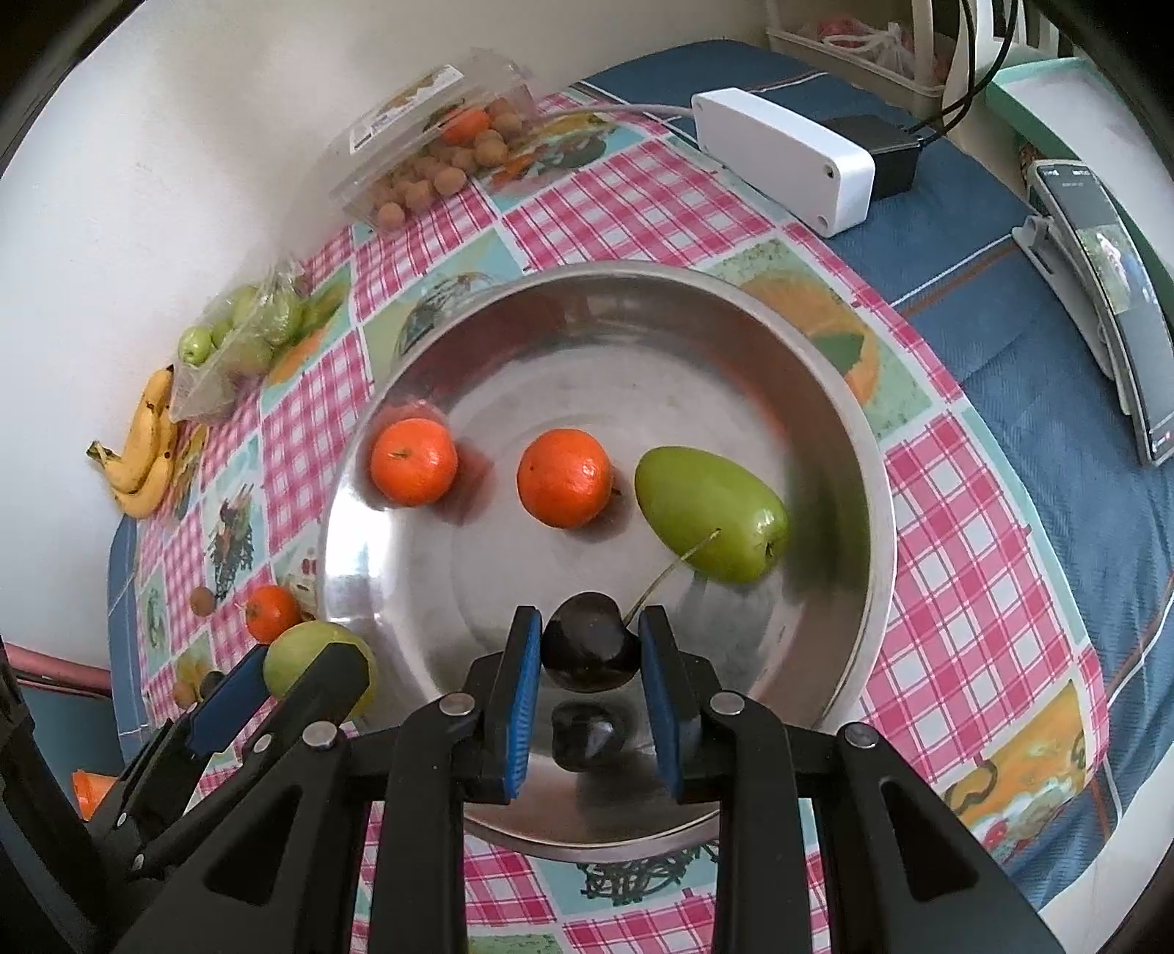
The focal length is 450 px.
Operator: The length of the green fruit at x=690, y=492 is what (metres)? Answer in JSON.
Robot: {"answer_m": 0.056}
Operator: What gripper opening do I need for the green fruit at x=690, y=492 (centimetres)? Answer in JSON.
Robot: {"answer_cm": 3.4}
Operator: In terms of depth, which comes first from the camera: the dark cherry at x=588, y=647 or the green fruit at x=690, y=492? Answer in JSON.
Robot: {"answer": "dark cherry"}
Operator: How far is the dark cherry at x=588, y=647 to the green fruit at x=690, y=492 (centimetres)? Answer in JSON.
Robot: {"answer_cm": 5.7}
